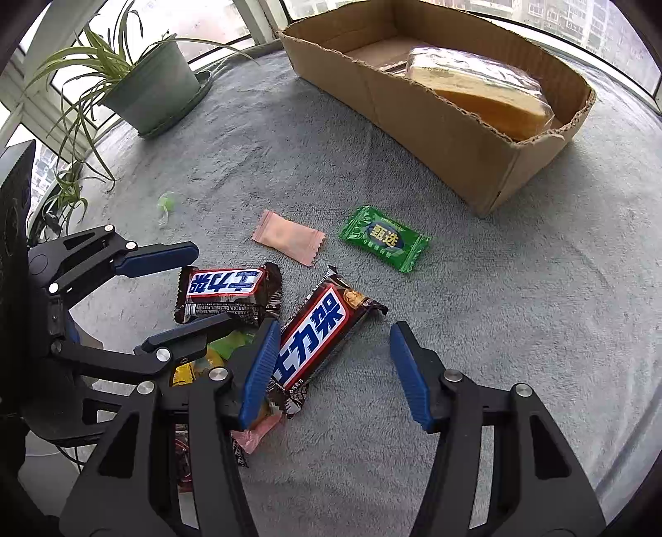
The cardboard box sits 4.3 inches from the camera.
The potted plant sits 8.4 inches from the camera.
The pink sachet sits 6.1 inches from the camera.
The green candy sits 5.5 inches from the camera.
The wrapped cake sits 4.7 inches from the camera.
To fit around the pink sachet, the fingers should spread 0.8 inches.
